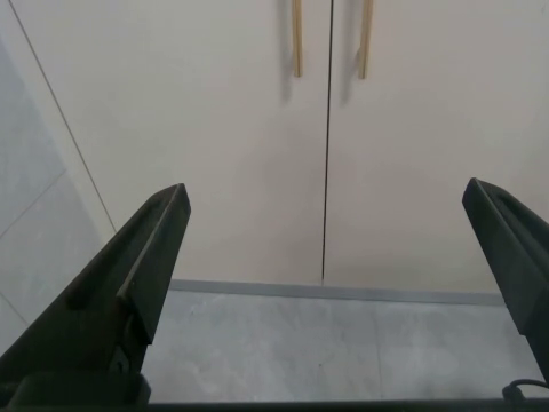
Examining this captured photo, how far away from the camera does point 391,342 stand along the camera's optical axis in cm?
76.0

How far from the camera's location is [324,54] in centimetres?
46.9

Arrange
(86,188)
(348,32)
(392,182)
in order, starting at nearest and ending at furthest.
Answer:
(348,32), (392,182), (86,188)

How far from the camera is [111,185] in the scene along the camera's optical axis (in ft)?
2.16

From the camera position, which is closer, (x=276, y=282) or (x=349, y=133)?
(x=349, y=133)

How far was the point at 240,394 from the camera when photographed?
0.71 meters

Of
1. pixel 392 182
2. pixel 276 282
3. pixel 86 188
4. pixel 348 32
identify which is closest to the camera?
pixel 348 32

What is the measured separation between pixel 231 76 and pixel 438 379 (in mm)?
665

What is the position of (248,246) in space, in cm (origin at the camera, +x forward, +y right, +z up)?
(71.3, -4.9, -8.0)

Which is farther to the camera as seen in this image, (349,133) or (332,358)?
(332,358)

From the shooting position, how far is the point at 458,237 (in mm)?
631

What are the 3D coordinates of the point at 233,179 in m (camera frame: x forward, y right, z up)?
(0.615, -0.067, 0.043)

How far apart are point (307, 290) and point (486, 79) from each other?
1.864 ft

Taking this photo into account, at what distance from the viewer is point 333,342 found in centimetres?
77.4

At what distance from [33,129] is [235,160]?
0.31 m

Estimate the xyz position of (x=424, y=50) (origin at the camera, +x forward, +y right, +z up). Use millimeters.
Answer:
(448, 187, 193)

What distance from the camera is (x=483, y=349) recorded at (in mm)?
727

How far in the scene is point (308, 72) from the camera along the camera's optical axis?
0.49 meters

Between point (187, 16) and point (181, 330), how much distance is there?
639 mm

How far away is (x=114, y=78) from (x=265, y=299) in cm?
57.2

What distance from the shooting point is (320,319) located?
823mm

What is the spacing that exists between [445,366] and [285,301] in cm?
37.0

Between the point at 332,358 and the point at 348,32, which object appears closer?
the point at 348,32
